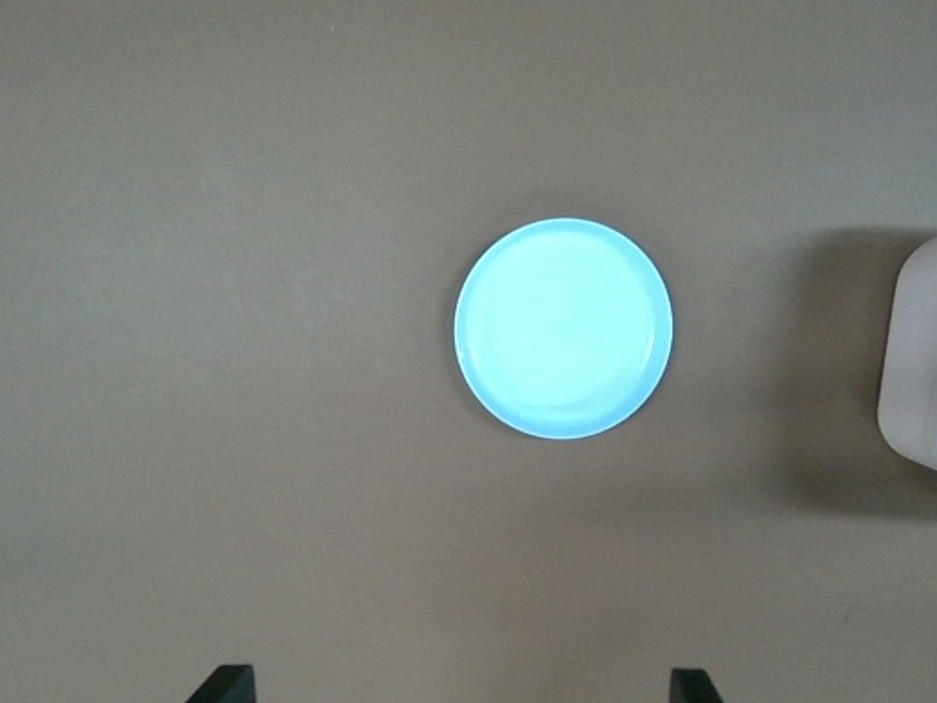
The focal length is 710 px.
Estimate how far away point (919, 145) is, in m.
0.596
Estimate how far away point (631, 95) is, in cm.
58.3
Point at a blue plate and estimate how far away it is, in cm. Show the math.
Pixel: (562, 312)
Endpoints: (563, 218), (563, 437)
Apparent size = 437 - 218 = 219 px
Actual size ≈ 18.5 cm
Depth = focal length · actual size / apparent size = 710 · 18.5 / 219 = 60.0 cm
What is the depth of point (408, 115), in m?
0.581
